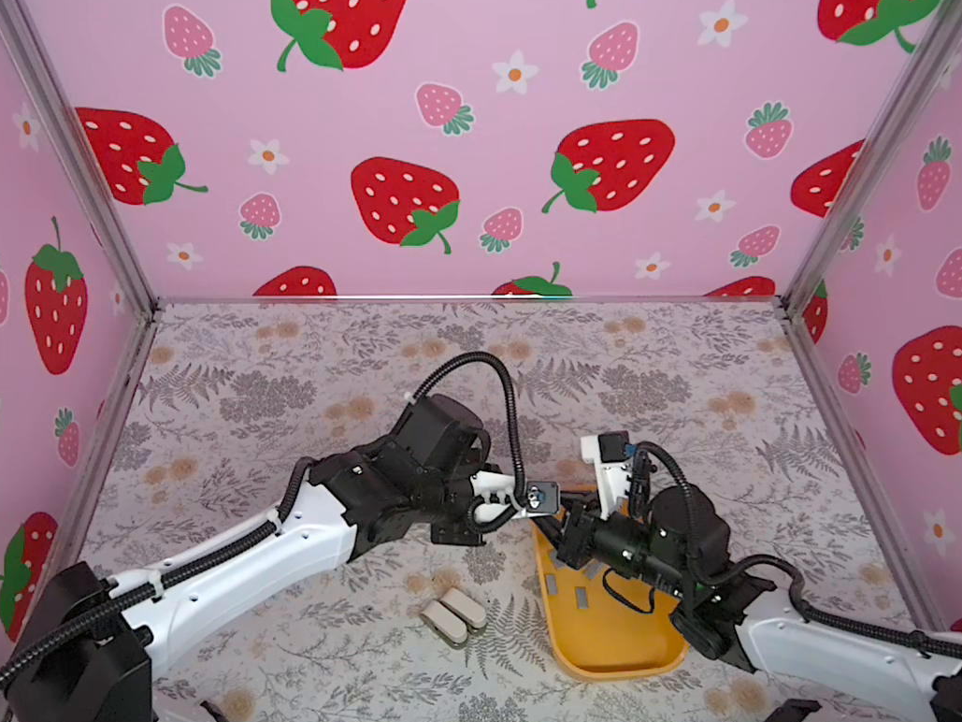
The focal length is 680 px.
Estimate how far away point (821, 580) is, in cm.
91.1
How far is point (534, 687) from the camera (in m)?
0.827
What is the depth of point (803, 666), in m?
0.576
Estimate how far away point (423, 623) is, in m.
0.872
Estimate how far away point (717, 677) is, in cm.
83.5
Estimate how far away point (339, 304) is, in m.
1.252
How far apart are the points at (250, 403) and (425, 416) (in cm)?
56.6
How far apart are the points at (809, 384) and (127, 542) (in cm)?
108.8
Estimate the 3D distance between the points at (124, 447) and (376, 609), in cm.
46.9
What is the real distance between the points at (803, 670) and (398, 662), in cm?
45.9
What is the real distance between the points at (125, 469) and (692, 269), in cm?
100.7
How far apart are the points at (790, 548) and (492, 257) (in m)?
0.646
